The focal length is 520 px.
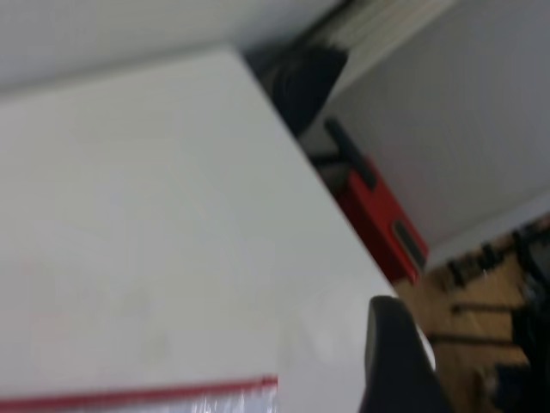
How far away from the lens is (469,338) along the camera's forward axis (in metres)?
2.633

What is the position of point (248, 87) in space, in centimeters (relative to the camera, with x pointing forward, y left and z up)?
(85.3, 5.2, 20.3)

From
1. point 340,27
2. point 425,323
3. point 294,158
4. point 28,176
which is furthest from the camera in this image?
point 425,323

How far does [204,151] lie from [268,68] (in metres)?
0.520

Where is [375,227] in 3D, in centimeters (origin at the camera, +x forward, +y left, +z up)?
(155.8, -28.2, -4.4)

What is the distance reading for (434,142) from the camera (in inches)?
60.76

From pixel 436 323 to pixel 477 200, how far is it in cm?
133.4

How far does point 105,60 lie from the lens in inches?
23.94

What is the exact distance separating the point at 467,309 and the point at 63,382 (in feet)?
9.614

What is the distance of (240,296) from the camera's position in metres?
0.595

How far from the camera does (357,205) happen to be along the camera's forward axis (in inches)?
61.47

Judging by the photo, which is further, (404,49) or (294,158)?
(404,49)

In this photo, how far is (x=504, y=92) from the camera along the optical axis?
1390 mm

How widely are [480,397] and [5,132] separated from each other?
2710 mm

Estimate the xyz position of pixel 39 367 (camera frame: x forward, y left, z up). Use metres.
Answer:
(0.391, 0.177, -0.114)

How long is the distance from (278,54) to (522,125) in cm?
70.6

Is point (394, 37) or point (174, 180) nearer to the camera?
point (174, 180)

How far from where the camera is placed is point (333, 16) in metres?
1.168

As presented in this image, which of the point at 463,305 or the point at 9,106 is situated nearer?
the point at 9,106

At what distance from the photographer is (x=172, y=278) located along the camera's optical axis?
52.9 cm

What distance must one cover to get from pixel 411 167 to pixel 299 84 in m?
0.693

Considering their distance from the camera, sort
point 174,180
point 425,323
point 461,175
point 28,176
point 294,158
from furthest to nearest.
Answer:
point 425,323 → point 461,175 → point 294,158 → point 174,180 → point 28,176

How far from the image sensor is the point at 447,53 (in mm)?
1421
